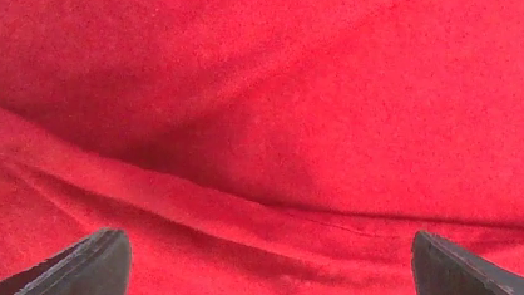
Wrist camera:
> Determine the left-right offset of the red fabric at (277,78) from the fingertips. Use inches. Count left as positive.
-0.1
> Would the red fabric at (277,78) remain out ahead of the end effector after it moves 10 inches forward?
No.
